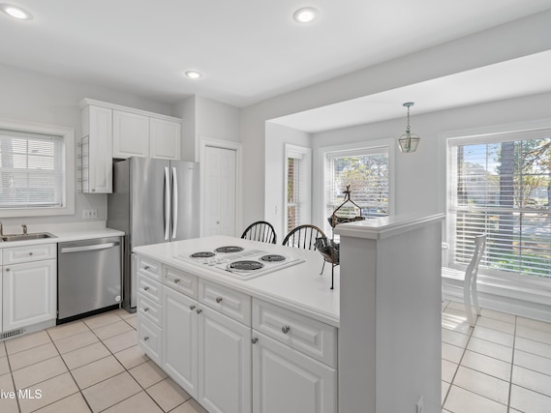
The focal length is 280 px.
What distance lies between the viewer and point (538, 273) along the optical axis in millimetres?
3343

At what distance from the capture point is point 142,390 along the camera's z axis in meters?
1.94

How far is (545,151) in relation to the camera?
3.29 meters

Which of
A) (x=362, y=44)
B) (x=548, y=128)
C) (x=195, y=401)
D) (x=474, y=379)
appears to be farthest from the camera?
(x=548, y=128)

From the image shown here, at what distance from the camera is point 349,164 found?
4.85m

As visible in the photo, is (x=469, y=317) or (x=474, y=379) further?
(x=469, y=317)

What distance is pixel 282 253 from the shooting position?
2129 mm

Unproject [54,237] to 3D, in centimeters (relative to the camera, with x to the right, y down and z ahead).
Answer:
(-235, 33, 292)

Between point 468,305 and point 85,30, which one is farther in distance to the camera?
point 468,305

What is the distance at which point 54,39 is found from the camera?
2475mm

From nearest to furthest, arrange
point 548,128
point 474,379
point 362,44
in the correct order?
point 474,379
point 362,44
point 548,128

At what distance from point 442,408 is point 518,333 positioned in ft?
5.59

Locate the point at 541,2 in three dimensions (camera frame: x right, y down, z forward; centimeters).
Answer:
(190, -147, 213)

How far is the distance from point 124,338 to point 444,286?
3867 millimetres

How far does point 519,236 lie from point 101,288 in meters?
4.87

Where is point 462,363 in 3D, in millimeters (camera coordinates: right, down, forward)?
(1514, 1276, 2385)

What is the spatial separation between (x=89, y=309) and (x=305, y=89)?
12.1 feet

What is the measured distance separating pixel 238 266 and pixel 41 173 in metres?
3.05

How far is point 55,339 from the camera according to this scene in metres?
2.62

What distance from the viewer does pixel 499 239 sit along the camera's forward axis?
141 inches

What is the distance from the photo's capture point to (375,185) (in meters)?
4.55

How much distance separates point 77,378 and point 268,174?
3.16 meters

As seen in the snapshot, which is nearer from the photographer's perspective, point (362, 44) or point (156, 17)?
point (156, 17)
